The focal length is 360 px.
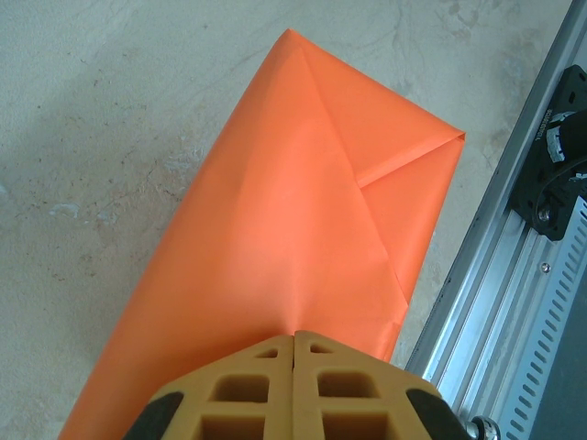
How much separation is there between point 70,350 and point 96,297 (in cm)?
3.2

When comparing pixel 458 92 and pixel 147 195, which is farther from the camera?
pixel 458 92

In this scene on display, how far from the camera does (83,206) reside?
0.21m

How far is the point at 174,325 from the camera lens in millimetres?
84

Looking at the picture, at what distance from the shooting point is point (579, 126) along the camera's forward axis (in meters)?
0.34

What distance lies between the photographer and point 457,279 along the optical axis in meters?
0.31

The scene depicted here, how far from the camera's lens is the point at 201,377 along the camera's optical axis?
6.9 cm

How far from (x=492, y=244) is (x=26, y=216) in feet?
1.18

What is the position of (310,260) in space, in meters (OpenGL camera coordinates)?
(0.005, -0.011, -0.095)

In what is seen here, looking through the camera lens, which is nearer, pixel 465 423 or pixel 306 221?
pixel 306 221

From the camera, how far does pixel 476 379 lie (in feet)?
0.99

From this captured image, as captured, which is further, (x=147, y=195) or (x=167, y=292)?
(x=147, y=195)

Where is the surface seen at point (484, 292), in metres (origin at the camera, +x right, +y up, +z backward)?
(0.174, -0.067, -0.317)

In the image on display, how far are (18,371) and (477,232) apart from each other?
13.75 inches

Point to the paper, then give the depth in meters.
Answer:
[303,202], 0.094 meters

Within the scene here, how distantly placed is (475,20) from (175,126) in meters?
0.32

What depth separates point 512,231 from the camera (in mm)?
337

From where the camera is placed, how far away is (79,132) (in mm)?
216
